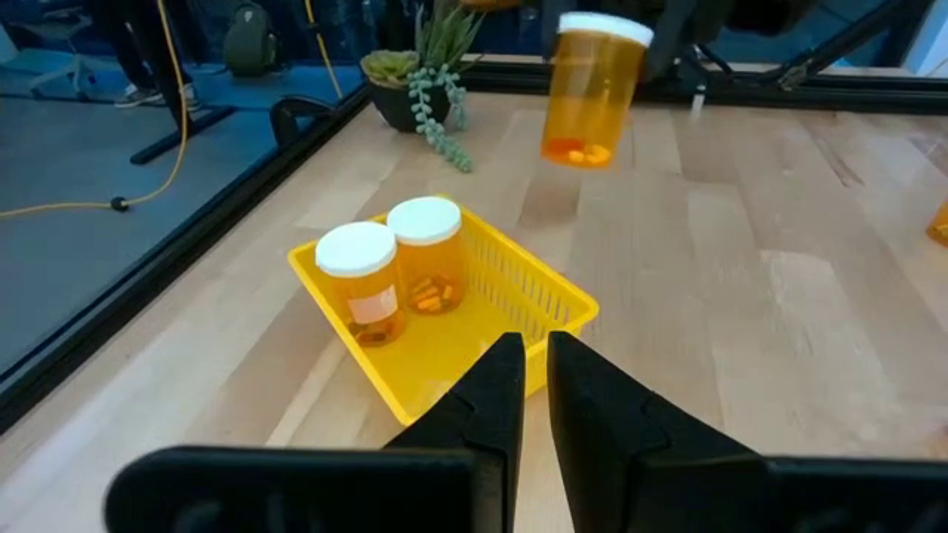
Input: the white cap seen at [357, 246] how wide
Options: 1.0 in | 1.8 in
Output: 1.8 in
